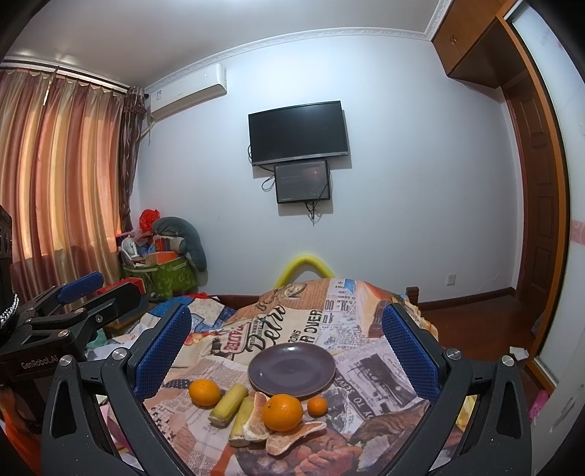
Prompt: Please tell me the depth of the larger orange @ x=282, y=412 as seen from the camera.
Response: 0.266 metres

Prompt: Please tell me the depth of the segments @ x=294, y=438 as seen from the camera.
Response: 0.249 metres

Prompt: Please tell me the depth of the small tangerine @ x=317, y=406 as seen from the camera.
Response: 0.316 metres

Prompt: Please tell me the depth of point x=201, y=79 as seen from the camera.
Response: 1.528 metres

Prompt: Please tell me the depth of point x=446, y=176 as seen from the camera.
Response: 1.403 metres

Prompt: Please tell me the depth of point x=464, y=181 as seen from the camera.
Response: 1.369 metres

